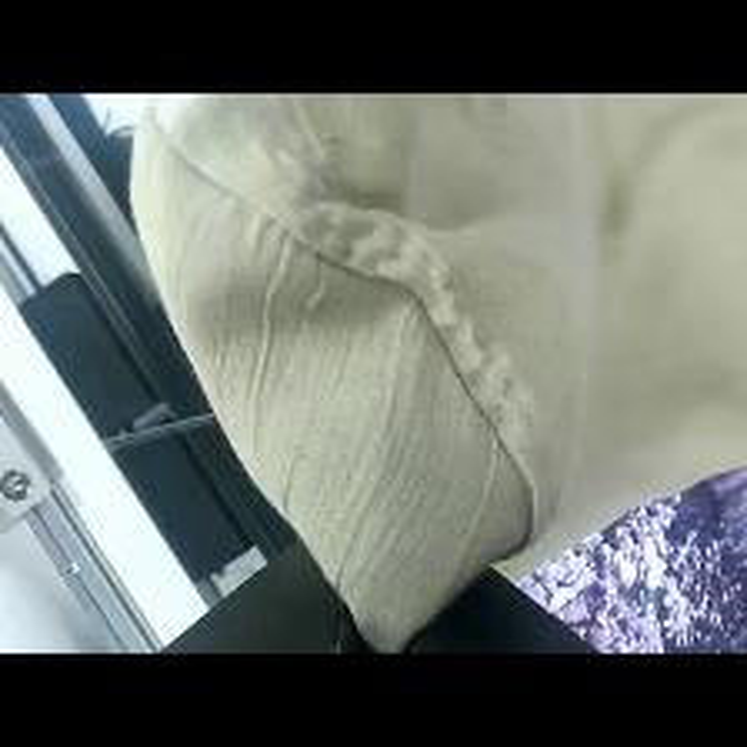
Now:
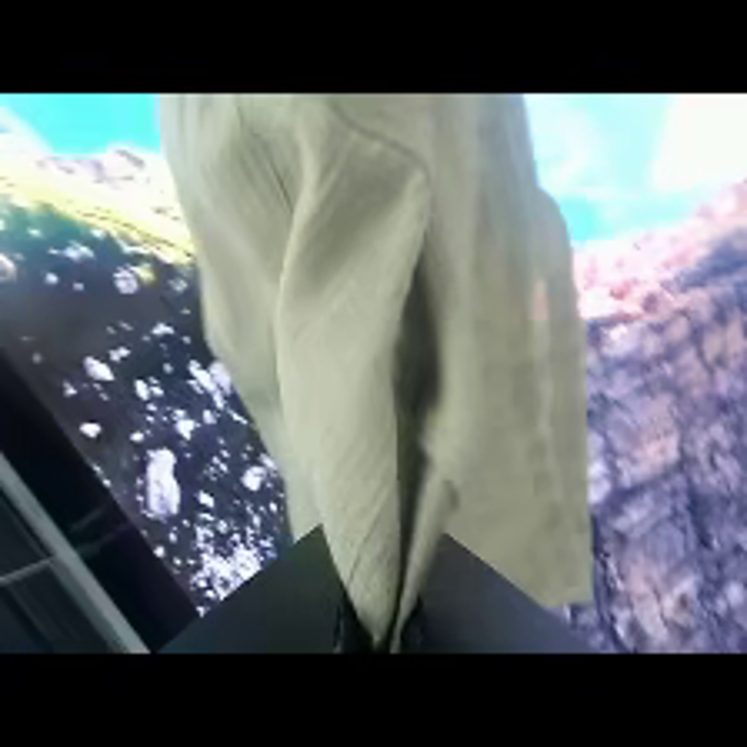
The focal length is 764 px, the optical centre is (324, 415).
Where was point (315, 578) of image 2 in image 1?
on the gripper
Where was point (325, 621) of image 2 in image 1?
on the gripper
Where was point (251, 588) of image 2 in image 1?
on the gripper
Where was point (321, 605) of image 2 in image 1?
on the gripper
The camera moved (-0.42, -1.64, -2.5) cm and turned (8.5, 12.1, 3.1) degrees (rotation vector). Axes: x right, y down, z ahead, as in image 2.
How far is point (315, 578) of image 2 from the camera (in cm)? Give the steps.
Same point in image 1: it moves with the camera, so can't triangulate
Depth by eye ≈ 12.4 cm
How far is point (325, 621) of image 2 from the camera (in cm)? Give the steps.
Same point in image 1: it moves with the camera, so can't triangulate
Depth by eye ≈ 11.6 cm
